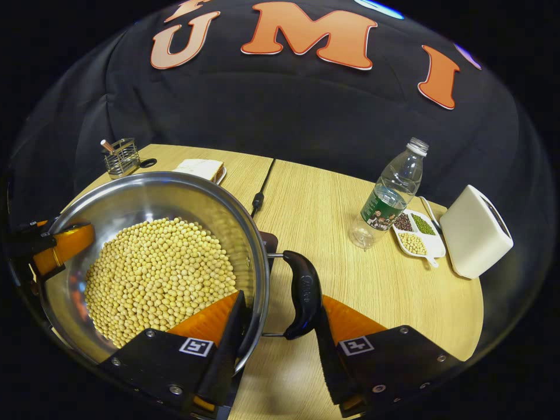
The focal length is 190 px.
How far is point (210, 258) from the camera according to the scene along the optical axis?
0.188 m

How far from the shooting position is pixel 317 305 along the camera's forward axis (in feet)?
0.354

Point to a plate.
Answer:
(223, 176)

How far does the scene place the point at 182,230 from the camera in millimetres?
207

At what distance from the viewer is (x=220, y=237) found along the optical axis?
0.198 m

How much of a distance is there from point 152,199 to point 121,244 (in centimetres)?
7.8

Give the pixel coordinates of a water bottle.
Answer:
[393, 195]

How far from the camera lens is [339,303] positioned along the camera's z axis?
0.112 m

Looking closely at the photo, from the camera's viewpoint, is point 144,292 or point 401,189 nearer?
point 144,292

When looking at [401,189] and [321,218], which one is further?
[321,218]

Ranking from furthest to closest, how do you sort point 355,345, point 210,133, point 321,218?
1. point 210,133
2. point 321,218
3. point 355,345

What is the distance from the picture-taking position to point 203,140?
498 millimetres

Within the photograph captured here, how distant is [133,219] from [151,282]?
106mm

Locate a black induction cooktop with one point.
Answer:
[270, 240]

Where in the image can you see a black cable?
[259, 195]

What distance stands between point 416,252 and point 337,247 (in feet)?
0.573

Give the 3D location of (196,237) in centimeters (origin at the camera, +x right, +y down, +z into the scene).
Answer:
(-9.5, 3.4, 20.4)

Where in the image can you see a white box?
[473, 231]

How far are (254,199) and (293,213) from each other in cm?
7.3

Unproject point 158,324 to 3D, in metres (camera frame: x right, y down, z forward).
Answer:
(-0.111, 0.116, 0.118)

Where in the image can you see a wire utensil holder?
(122,156)

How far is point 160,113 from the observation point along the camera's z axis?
0.407 meters

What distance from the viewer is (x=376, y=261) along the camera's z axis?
0.283 metres
